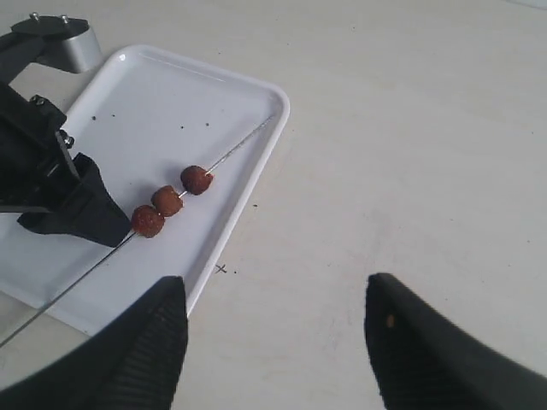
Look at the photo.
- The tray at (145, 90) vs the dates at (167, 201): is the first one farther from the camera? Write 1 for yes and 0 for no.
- 1
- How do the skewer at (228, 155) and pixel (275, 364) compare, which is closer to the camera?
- Pixel (275, 364) is closer.
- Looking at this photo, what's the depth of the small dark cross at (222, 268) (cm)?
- It's 34 centimeters away.
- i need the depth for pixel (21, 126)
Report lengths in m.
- The camera is 0.22 meters from pixel (21, 126).
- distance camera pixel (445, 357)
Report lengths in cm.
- That's 8 centimeters.
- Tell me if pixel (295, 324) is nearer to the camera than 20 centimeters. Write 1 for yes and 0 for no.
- 0
